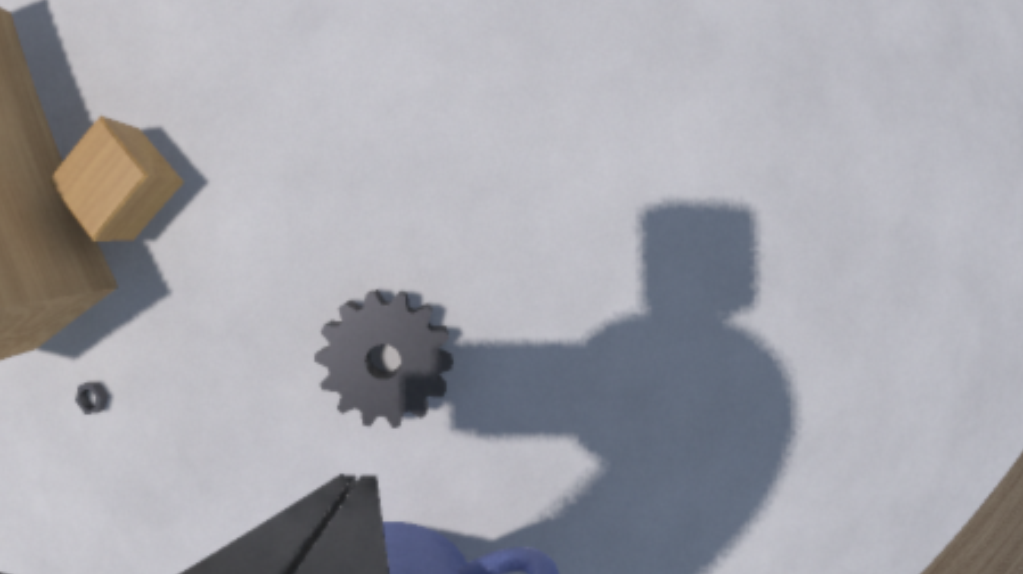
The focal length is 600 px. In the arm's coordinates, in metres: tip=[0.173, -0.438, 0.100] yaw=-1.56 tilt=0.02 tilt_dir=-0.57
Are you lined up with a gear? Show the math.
Gear: pixel (374, 381)
Going straight down, the gripper lands at: (402, 366)
Gap right in the picture ≈ -0.010 m
Gap up in the picture ≈ -0.006 m
Picture right, in the arm's axes = (cos(yaw), sin(yaw)) = (cos(-1.56), sin(-1.56)) = (0.011, -1.000)
Picture up, in the arm's axes = (-sin(yaw), cos(yaw)) = (1.000, 0.011)
Move = gap right · picture right + gap up · picture up = -0.010 · (0.011, -1.000) + (-0.006) · (1.000, 0.011) = (-0.006, 0.010) m
New position = tip + move = (0.173, -0.438) + (-0.006, 0.010) = (0.167, -0.428) m
Distance to move = √((-0.006)² + 0.010²) = 0.012 m
Lined up (within 0.02 m)? 0.012 < 0.02, so yes
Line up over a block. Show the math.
Block: pixel (115, 181)
Going straight down, the gripper lands at: (402, 366)
Gap right in the picture ≈ -0.102 m
Gap up in the picture ≈ 0.068 m
Picture right, in the arm's axes = (cos(yaw), sin(yaw)) = (cos(-1.56), sin(-1.56)) = (0.011, -1.000)
Picture up, in the arm's axes = (-sin(yaw), cos(yaw)) = (1.000, 0.011)
Move = gap right · picture right + gap up · picture up = -0.102 · (0.011, -1.000) + 0.068 · (1.000, 0.011) = (0.067, 0.103) m
New position = tip + move = (0.173, -0.438) + (0.067, 0.103) = (0.240, -0.335) m
Distance to move = √(0.067² + 0.103²) = 0.123 m
Already lined up (within 0.02 m)? 0.123 ≥ 0.02, so no
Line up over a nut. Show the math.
Nut: pixel (85, 397)
Going straight down, the gripper lands at: (402, 366)
Gap right in the picture ≈ -0.143 m
Gap up in the picture ≈ -0.019 m
Picture right, in the arm's axes = (cos(yaw), sin(yaw)) = (cos(-1.56), sin(-1.56)) = (0.011, -1.000)
Picture up, in the arm's axes = (-sin(yaw), cos(yaw)) = (1.000, 0.011)
Move = gap right · picture right + gap up · picture up = -0.143 · (0.011, -1.000) + (-0.019) · (1.000, 0.011) = (-0.021, 0.143) m
New position = tip + move = (0.173, -0.438) + (-0.021, 0.143) = (0.152, -0.295) m
Distance to move = √((-0.021)² + 0.143²) = 0.145 m
Already lined up (within 0.02 m)? 0.145 ≥ 0.02, so no
